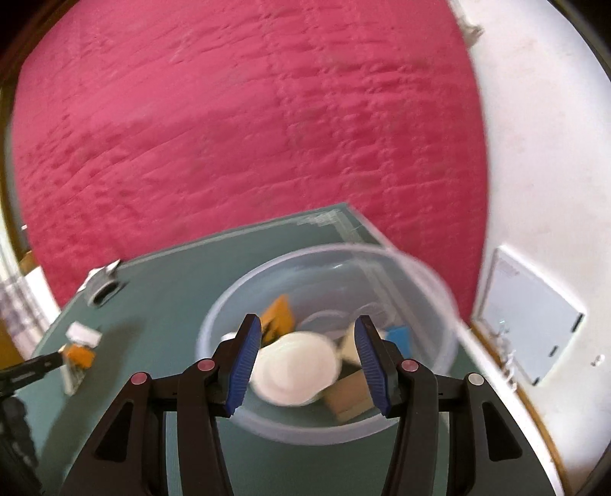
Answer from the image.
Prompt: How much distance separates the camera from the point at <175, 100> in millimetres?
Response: about 385 mm

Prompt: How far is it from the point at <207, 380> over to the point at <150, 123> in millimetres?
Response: about 591 mm

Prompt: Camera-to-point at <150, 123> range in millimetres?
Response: about 397 mm

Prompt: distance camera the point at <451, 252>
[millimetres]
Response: about 633 mm

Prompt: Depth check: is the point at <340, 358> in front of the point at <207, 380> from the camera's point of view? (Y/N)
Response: N

